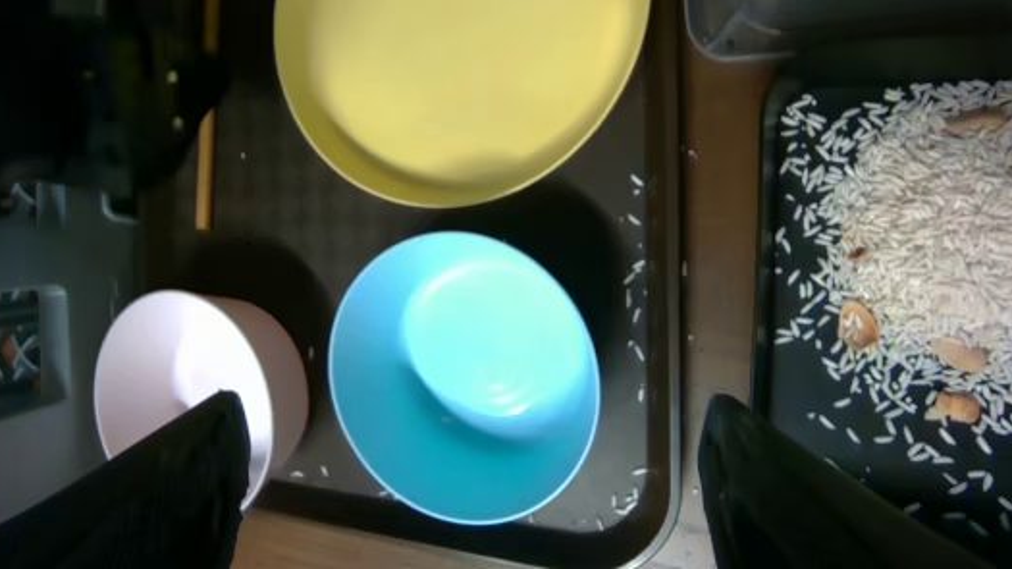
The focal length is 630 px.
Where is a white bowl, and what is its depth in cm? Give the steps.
Location: (195, 346)
Endpoints: (100, 349), (303, 428)
Size in pixels = √((303 − 100)² + (428 − 349)²) = 218 px
Physical size ≈ 11.7 cm
Depth = focal length × physical size ÷ size in pixels = 630 × 11.7 ÷ 218 = 33.8 cm
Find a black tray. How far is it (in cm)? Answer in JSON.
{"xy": [839, 74], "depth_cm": 24.3}
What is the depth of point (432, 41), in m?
0.307
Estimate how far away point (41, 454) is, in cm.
31.8
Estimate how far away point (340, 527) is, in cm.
33.0
